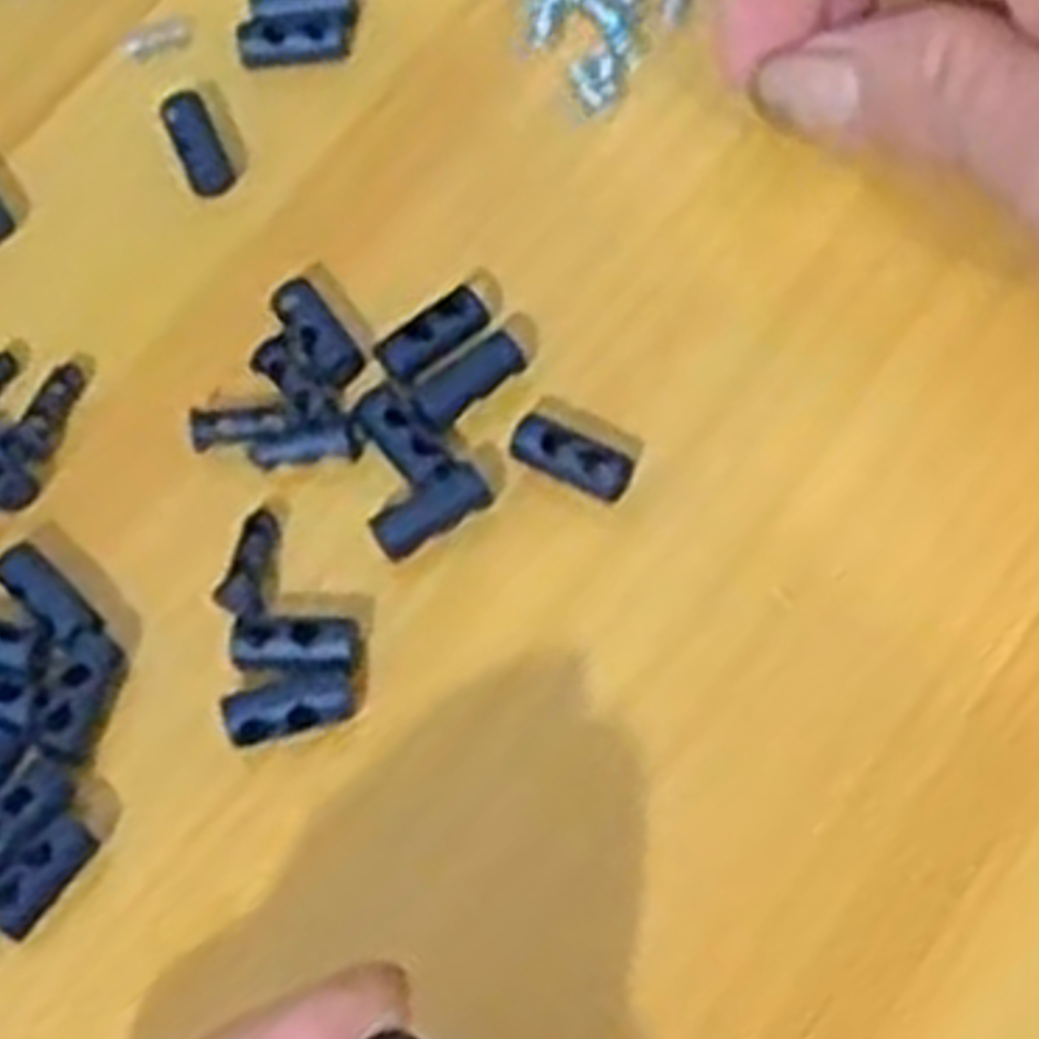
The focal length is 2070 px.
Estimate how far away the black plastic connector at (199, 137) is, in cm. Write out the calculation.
Edges: (178, 90), (220, 198)
Actual size ≈ 1.9 cm
Size in pixels = √((220 - 178)² + (198 - 90)²) = 116 px
Depth = focal length × actual size / size in pixels = 2070 × 1.9 / 116 = 33.9 cm
